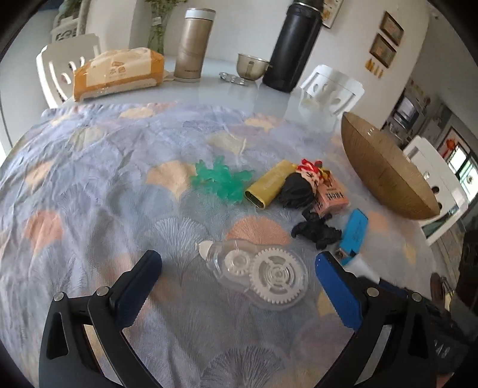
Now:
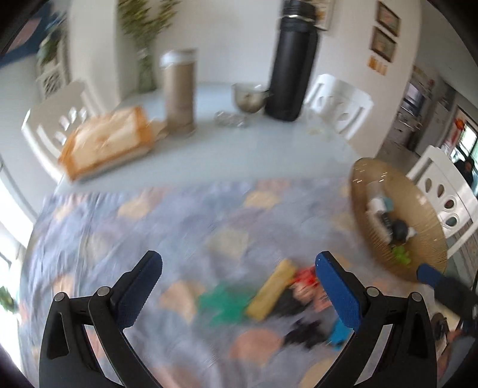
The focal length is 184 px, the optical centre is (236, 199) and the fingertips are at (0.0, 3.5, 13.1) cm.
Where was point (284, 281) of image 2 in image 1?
[286, 173]
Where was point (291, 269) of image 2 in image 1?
[293, 165]
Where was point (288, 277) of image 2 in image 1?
[291, 170]
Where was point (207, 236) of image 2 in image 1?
[207, 135]
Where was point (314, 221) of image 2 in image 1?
[310, 149]
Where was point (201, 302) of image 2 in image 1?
[196, 179]
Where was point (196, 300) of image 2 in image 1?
[190, 177]
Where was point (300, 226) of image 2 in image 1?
[297, 148]
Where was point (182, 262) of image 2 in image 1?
[179, 148]
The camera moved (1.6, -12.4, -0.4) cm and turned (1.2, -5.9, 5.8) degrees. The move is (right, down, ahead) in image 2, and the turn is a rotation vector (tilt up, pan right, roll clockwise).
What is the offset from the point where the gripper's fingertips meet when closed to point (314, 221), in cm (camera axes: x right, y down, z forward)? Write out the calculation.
In image 1: (310, 149)
Lens distortion: too large to triangulate
Depth by eye ≈ 26.7 cm
Right of the camera ≈ 12.1 cm
Down from the camera ≈ 3.5 cm
From the fingertips = (right, down, depth) − fingertips = (12.1, 3.5, 26.7) − (0.0, 3.5, 13.1) = (12.1, 0.0, 13.6) cm
If I closed now, would that point be between the fingertips? no
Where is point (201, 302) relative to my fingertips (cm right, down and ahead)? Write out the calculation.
In image 1: (196, 179)
Lens distortion: too large to triangulate
Depth by eye ≈ 17.6 cm
Right of the camera ≈ -3.8 cm
Down from the camera ≈ 11.2 cm
From the fingertips = (right, down, depth) − fingertips = (-3.8, 11.2, 17.6) − (0.0, 3.5, 13.1) = (-3.8, 7.7, 4.5) cm
If I closed now, would that point be between the fingertips? no
